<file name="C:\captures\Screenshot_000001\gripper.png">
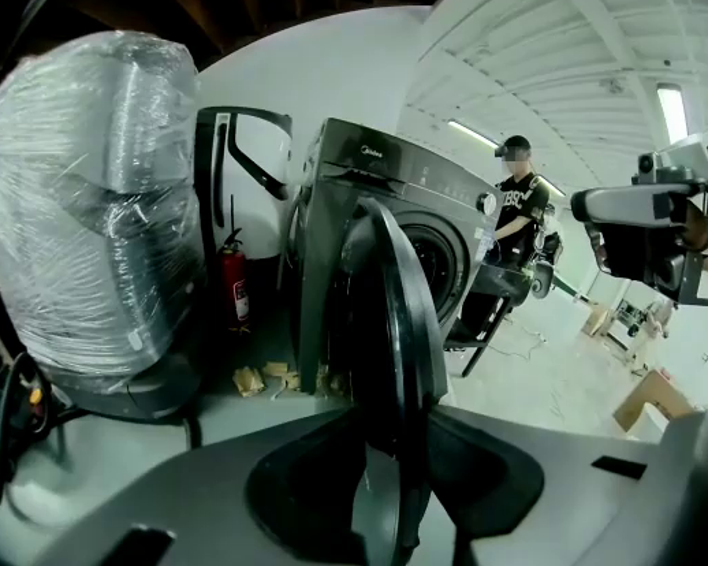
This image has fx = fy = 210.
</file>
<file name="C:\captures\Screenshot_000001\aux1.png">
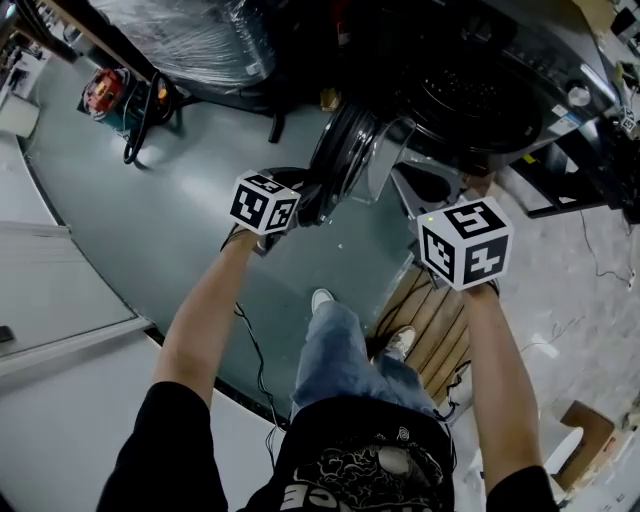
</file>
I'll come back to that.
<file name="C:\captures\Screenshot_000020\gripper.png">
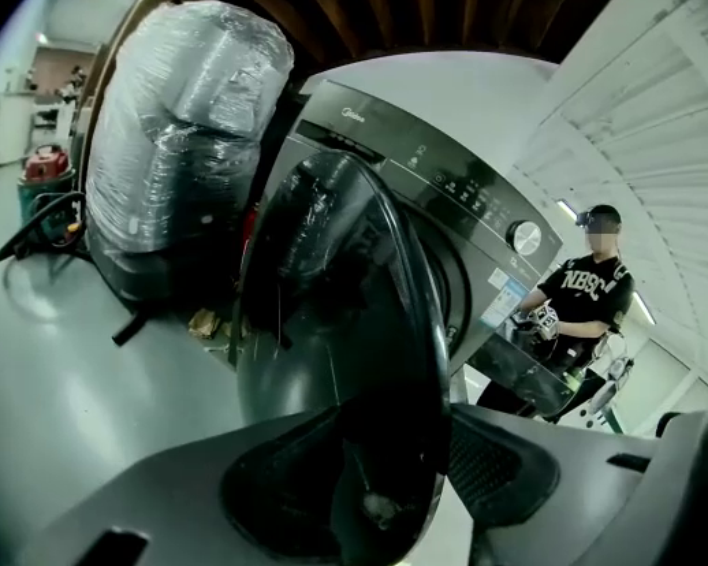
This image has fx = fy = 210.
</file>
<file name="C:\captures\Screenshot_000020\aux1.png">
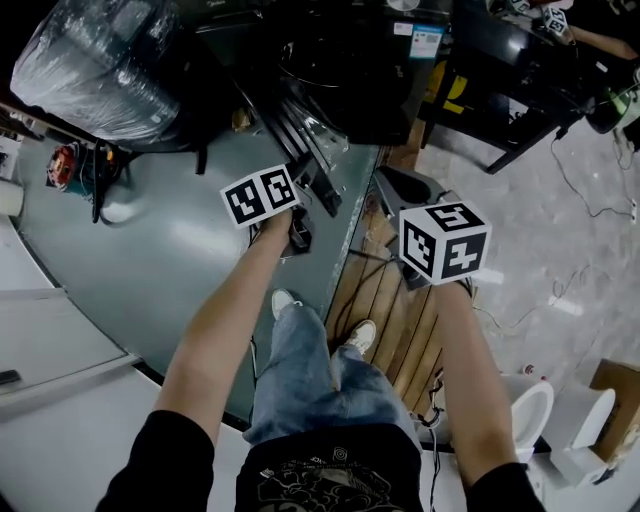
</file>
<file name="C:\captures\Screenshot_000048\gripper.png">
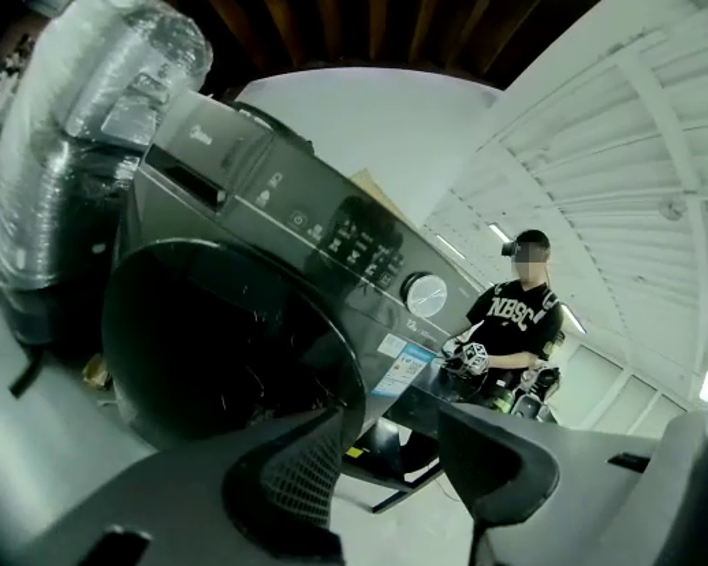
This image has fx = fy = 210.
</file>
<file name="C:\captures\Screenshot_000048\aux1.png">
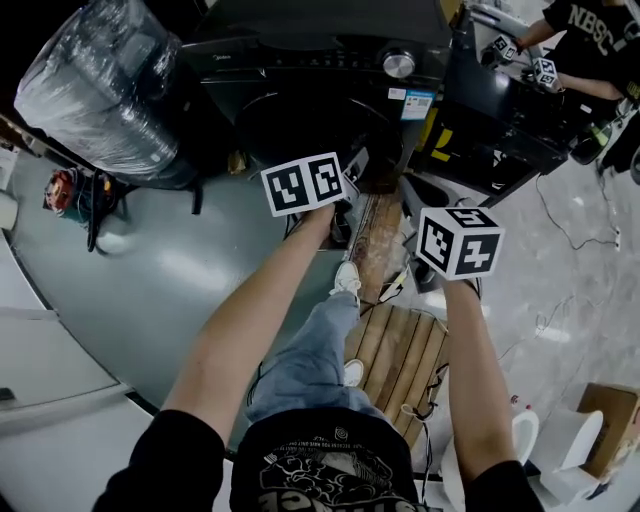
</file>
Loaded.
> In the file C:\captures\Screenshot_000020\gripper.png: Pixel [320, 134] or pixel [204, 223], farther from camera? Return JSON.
{"estimate": "pixel [204, 223]"}
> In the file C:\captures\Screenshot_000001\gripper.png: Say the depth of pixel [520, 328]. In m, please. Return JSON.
{"estimate_m": 2.033}
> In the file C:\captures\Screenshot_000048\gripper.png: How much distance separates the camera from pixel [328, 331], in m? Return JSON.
{"estimate_m": 0.288}
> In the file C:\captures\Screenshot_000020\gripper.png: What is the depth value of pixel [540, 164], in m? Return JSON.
{"estimate_m": 2.234}
